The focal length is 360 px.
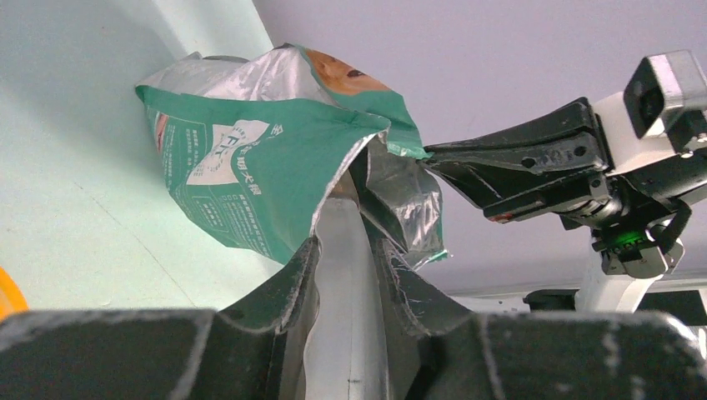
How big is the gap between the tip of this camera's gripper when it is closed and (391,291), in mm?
56

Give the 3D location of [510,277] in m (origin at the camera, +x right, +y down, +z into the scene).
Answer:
(0.387, 0.193, 0.893)

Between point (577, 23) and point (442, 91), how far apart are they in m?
0.243

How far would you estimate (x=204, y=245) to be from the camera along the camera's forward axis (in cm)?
45.6

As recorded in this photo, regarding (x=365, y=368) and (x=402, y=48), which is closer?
(x=365, y=368)

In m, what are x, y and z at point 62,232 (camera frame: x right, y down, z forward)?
(-0.266, 0.029, 0.322)

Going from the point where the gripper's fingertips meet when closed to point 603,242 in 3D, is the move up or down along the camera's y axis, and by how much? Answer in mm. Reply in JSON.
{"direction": "down", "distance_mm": 24}

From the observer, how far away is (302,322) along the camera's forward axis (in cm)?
8.1

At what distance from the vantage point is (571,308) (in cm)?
53.3

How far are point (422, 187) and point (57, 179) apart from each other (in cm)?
33.0

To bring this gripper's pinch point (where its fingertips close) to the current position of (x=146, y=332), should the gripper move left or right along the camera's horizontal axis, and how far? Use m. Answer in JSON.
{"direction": "left", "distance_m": 0.017}

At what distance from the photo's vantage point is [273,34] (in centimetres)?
75.2

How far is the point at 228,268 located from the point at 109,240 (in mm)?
155

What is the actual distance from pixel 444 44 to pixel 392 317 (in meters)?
0.678

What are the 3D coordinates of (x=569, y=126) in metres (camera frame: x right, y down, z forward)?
(0.155, -0.054, 0.259)

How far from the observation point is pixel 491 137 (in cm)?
27.9

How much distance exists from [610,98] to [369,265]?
25.2 centimetres

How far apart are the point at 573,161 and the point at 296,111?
0.634 feet

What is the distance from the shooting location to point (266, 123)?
219 mm

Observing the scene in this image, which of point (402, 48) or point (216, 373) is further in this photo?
point (402, 48)

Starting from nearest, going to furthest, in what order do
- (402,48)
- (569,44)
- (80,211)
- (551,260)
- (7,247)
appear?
1. (7,247)
2. (80,211)
3. (569,44)
4. (402,48)
5. (551,260)

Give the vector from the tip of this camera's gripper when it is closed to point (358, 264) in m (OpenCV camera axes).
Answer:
(0.003, 0.006, -0.016)

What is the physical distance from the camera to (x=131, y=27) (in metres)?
0.424

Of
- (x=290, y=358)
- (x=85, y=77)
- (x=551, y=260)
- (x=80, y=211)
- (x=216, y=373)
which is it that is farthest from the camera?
(x=551, y=260)

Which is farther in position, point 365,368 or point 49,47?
point 49,47

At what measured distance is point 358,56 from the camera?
2.377 ft

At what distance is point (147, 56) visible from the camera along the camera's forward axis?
0.436 m
